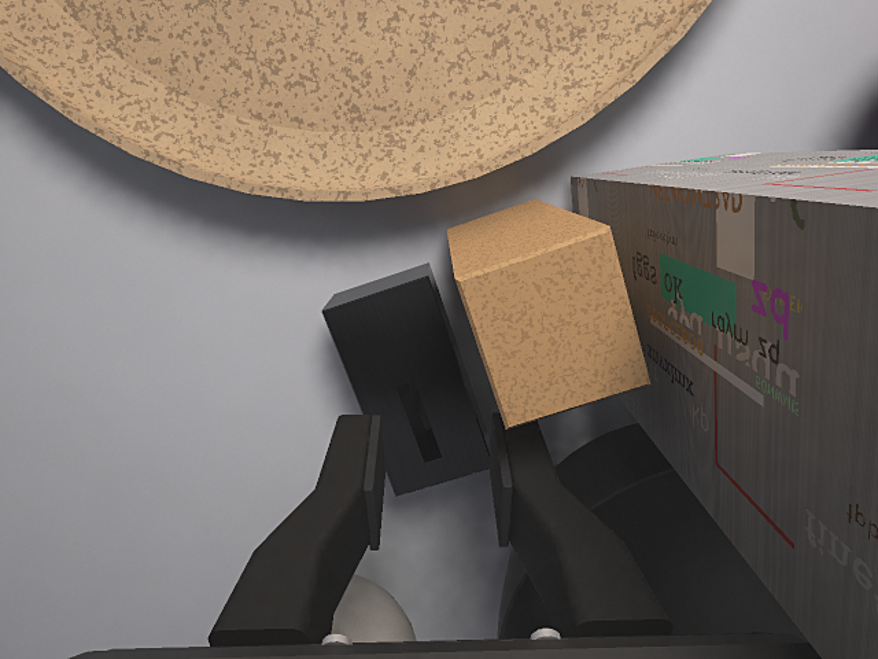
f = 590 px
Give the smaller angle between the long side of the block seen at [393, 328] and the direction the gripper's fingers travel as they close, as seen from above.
About 73°
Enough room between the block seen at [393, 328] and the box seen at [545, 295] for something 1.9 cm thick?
No
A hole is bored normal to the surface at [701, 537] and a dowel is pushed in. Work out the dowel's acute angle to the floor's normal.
About 0°
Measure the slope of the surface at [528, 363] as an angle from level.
About 0°
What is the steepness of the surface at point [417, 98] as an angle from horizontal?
About 0°
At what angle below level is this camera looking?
About 74°
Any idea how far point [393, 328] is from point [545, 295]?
About 7.7 cm
